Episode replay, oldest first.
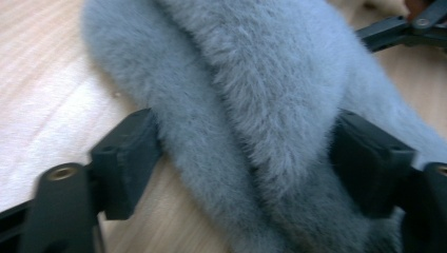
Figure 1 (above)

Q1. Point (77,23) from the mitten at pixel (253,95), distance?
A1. Roughly 96 mm.

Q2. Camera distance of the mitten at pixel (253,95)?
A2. Estimated at 90 mm.

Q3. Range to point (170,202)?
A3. Somewhere near 99 mm.

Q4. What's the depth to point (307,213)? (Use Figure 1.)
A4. 87 mm, roughly.

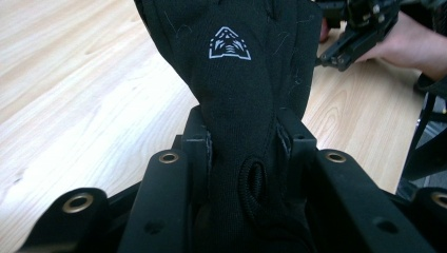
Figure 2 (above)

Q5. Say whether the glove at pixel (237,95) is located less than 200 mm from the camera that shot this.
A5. yes

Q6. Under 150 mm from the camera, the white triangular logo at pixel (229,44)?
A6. yes

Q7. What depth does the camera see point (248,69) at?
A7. It's about 92 mm away.

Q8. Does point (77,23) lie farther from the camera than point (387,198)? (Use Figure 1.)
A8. yes

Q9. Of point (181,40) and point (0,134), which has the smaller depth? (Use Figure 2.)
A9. point (181,40)

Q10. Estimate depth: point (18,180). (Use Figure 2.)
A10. Depth: 220 mm.

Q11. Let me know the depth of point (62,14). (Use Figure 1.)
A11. 113 mm or so.

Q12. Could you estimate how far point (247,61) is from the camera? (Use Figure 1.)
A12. That's 88 mm.

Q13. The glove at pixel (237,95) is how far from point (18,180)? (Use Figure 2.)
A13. About 251 mm.

